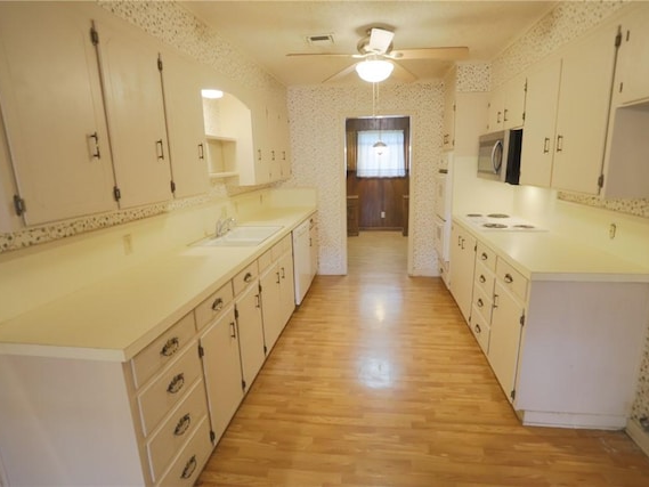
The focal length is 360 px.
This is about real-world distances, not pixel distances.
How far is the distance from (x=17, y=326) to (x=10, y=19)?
1072 millimetres

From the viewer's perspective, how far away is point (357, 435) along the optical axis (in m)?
2.07

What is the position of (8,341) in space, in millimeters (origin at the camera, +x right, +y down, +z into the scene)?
(-1105, 343, 1282)

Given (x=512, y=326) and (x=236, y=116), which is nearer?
(x=512, y=326)

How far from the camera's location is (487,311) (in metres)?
2.67

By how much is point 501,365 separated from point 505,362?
0.10 metres

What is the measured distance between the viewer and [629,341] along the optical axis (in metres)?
1.92

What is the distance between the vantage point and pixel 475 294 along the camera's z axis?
302 cm

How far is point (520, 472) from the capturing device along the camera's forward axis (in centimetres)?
179

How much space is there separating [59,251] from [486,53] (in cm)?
376

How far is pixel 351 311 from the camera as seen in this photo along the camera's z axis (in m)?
3.76

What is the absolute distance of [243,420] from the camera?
2.21 meters

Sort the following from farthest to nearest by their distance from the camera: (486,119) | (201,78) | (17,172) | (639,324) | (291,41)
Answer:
1. (486,119)
2. (291,41)
3. (201,78)
4. (639,324)
5. (17,172)

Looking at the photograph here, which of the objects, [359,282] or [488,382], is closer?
[488,382]

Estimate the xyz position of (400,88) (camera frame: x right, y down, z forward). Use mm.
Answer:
(949, -1918, 4436)

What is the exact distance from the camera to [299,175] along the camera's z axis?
484 cm

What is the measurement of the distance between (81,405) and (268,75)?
3.62 metres

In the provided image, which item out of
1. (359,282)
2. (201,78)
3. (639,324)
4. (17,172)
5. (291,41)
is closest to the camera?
(17,172)

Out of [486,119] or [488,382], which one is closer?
[488,382]

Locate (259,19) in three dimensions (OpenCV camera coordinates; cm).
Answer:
(-46, -158, 256)

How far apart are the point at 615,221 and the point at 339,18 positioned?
7.27 ft

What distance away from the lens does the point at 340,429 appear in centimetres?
212

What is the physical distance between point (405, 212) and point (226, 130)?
17.1 ft
